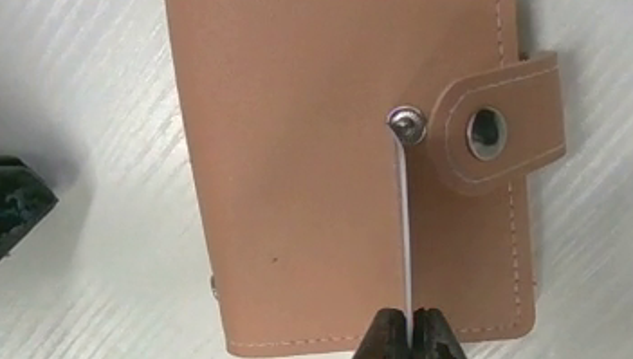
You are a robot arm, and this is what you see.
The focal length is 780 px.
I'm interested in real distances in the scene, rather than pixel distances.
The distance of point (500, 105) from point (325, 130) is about 3.9 cm.
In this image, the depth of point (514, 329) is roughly 17.8 cm.
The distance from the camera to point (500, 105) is 16.0 cm.
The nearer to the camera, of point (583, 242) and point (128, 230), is point (583, 242).
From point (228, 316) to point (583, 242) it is 8.7 cm.
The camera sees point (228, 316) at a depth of 19.1 cm.
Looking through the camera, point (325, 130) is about 17.5 cm away.
